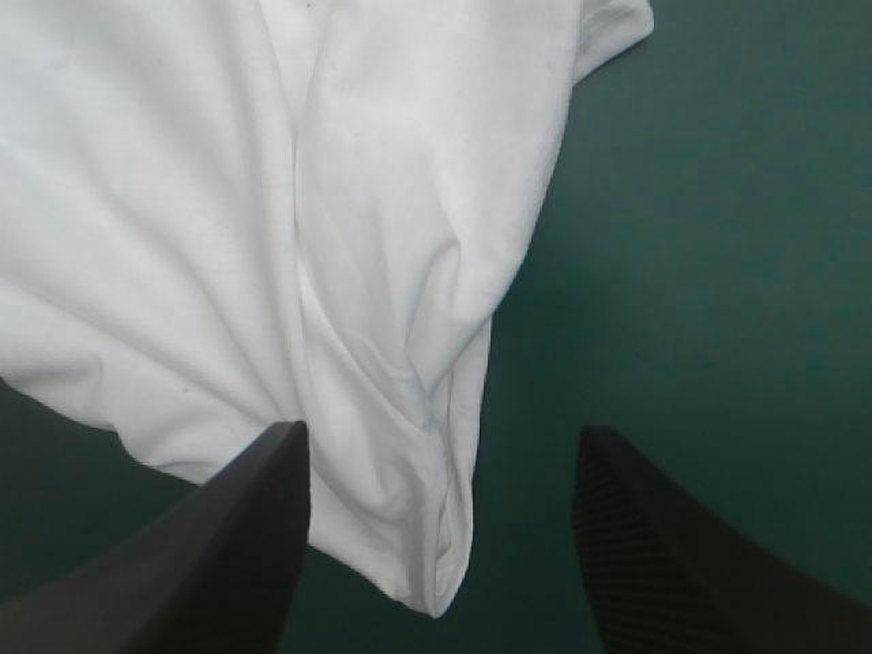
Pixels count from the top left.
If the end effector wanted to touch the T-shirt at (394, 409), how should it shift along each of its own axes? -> left 1.4 centimetres, down 3.6 centimetres, forward 8.3 centimetres
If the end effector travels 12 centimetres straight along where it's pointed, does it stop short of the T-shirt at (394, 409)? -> no
